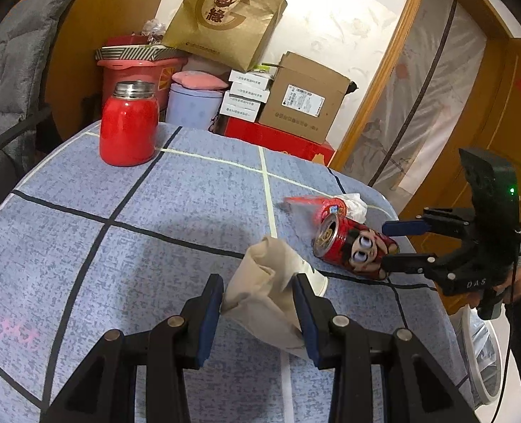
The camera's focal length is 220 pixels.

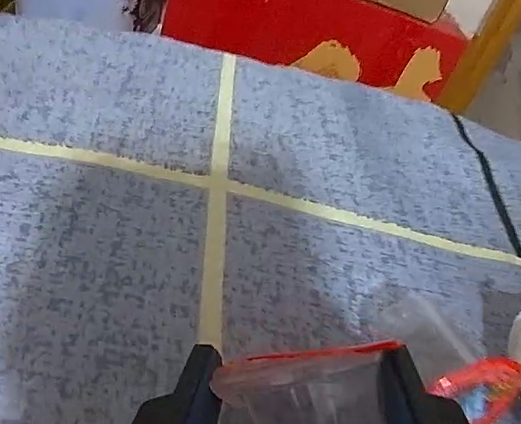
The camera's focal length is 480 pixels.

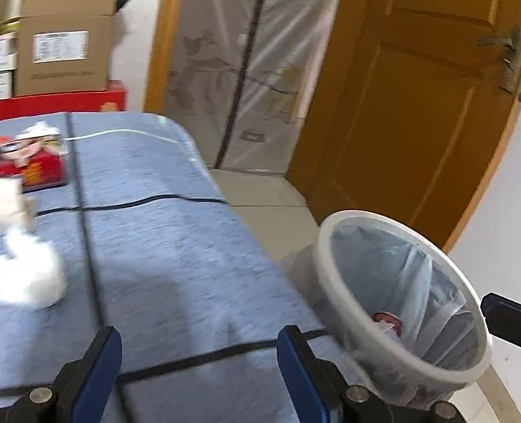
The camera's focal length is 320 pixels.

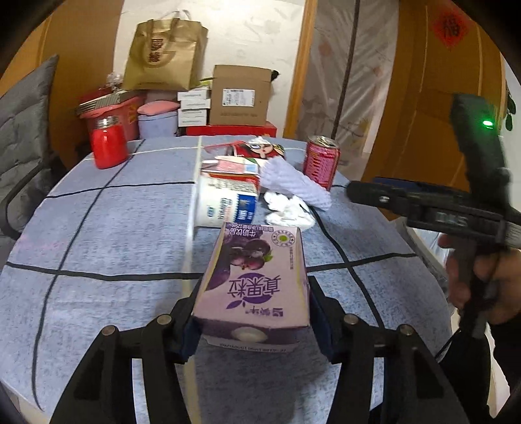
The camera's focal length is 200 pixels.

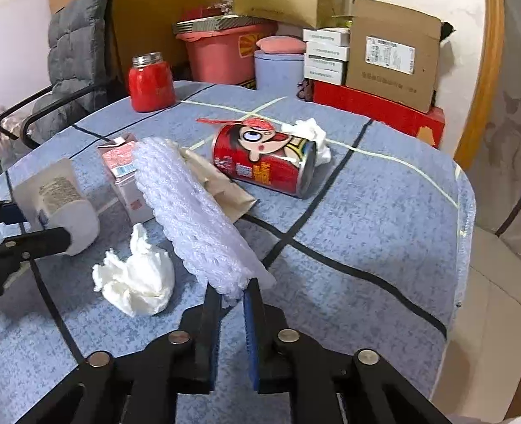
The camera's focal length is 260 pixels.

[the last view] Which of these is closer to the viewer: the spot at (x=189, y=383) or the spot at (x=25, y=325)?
The spot at (x=189, y=383).
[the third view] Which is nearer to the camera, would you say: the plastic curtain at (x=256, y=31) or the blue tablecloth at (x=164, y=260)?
The blue tablecloth.
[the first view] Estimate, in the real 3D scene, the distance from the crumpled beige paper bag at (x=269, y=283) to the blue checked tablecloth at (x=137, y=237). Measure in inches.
Approx. 5.1 inches.
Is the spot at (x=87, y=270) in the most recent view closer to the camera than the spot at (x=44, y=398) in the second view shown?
Nope.
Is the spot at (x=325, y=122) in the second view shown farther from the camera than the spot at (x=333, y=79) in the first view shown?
Nope.
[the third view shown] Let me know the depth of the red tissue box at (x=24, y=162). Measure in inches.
Approx. 8.7 inches.
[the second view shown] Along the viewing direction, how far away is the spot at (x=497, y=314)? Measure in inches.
Approx. 7.4 inches.
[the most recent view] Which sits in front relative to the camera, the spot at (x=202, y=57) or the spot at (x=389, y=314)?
The spot at (x=389, y=314).
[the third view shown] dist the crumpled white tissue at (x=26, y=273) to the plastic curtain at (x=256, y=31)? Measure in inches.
Approx. 54.5 inches.
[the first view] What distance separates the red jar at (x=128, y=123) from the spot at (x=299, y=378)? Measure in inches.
Approx. 11.8 inches.
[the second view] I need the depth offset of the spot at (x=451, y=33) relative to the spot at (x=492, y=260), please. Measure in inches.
Approx. 14.5 inches.
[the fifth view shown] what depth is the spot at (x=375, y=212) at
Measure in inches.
Approx. 8.4 inches.
